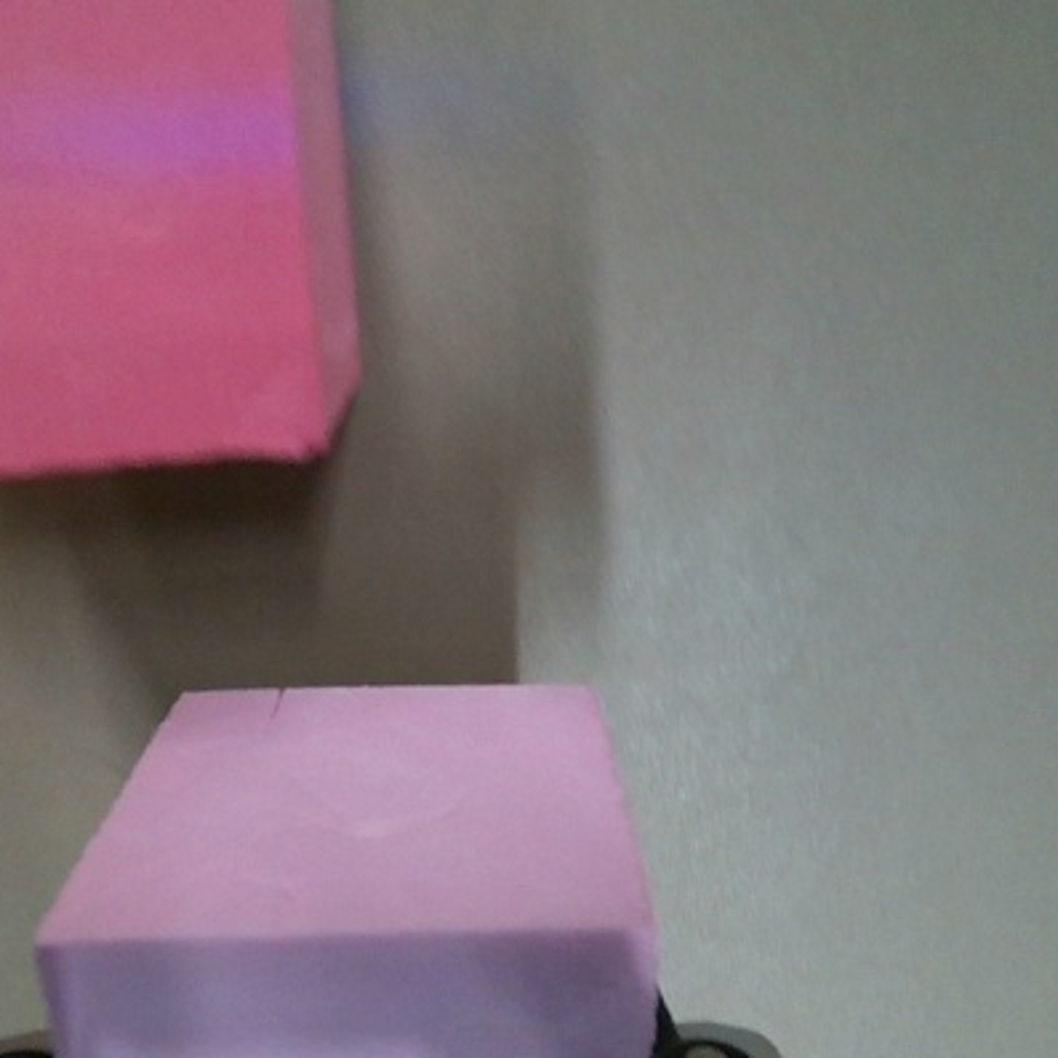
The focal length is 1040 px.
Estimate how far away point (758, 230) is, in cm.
17.3
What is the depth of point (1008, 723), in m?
0.20
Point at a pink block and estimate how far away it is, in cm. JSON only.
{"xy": [347, 950], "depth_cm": 10.3}
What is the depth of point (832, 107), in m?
0.17
